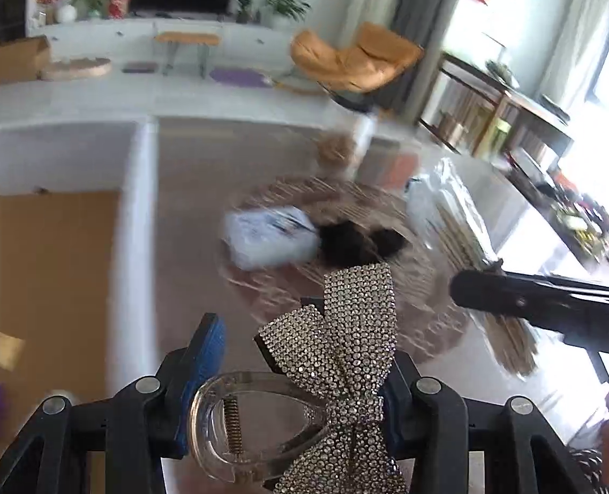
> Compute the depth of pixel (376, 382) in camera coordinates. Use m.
0.091
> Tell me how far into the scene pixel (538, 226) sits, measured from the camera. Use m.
0.719
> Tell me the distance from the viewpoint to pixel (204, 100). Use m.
2.092
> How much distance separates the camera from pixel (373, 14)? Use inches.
98.5
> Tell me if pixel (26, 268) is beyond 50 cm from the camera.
nope
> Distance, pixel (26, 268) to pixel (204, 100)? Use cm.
214.3
